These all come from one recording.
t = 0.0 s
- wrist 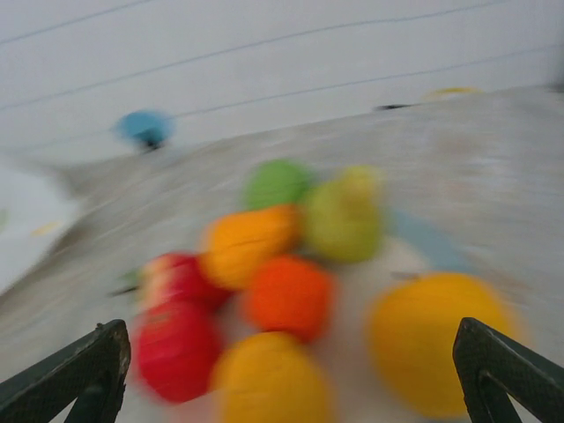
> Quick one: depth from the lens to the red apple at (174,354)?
About 0.205 m.
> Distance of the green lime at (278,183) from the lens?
About 0.295 m.
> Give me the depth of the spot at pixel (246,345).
About 0.196 m.
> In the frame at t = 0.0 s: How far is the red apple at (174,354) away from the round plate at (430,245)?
About 0.217 m.
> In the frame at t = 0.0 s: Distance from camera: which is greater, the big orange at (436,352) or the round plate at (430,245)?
The round plate.
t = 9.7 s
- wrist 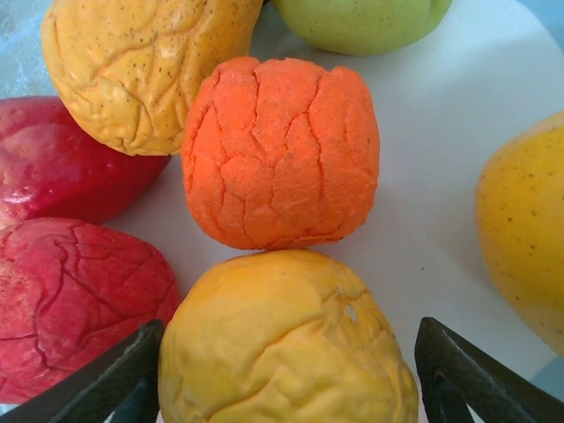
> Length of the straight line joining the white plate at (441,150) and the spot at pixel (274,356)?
About 0.103 m.
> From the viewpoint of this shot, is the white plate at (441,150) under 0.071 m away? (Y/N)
N.
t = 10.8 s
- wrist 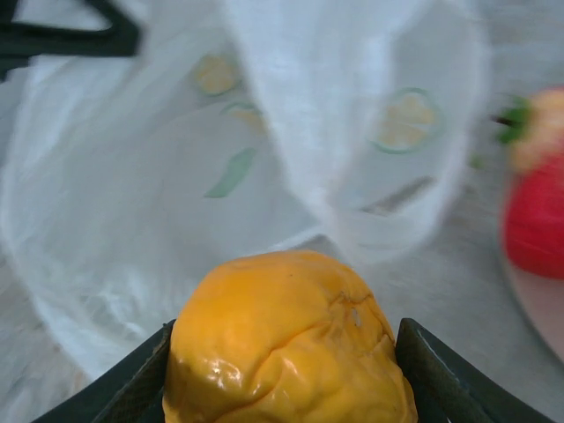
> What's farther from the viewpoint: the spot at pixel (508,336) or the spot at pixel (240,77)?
The spot at pixel (240,77).
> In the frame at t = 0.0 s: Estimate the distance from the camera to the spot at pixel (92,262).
About 0.376 m.
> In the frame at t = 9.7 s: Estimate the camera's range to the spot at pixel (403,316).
About 0.121 m.
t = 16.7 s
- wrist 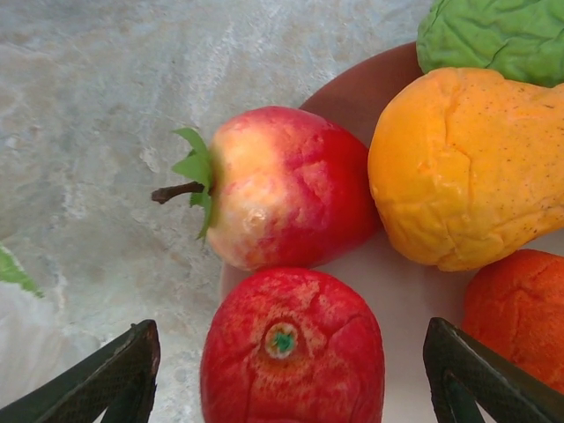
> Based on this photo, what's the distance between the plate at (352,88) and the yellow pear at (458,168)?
About 0.087 m.
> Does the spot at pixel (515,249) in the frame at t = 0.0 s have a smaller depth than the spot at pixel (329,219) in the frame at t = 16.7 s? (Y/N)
N.
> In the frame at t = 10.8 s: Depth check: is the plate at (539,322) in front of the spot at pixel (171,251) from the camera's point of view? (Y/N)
Y.
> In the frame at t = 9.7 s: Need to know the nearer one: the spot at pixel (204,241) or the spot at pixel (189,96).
The spot at pixel (189,96).
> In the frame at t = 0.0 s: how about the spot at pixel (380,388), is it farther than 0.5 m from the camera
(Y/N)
N.
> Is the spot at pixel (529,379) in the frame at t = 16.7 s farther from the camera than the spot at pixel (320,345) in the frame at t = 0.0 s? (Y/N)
N.
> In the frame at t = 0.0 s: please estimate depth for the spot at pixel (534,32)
About 0.438 m.
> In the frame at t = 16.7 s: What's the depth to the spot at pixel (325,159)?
About 0.110 m.
